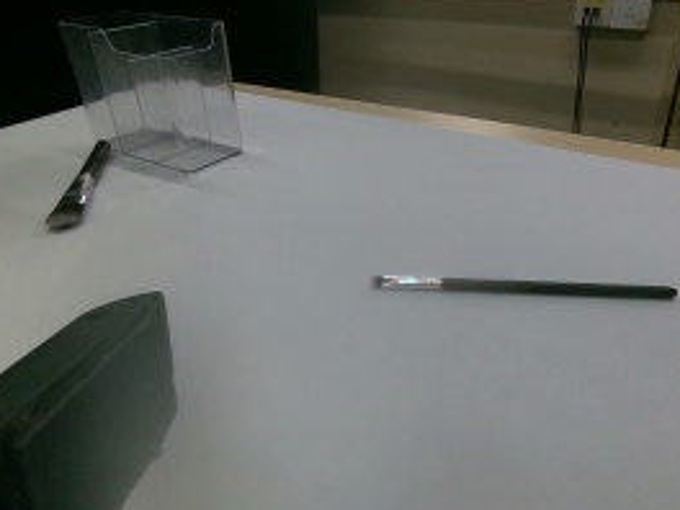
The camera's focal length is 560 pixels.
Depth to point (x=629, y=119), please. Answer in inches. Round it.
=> Roughly 54 in
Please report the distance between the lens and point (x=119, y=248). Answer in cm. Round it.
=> Roughly 35 cm
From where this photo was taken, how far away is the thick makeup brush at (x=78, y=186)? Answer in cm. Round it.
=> Roughly 40 cm
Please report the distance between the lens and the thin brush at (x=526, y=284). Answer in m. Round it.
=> Roughly 0.28 m
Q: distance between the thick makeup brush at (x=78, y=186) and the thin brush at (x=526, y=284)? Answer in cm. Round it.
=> Roughly 31 cm
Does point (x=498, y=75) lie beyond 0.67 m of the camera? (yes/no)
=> Yes
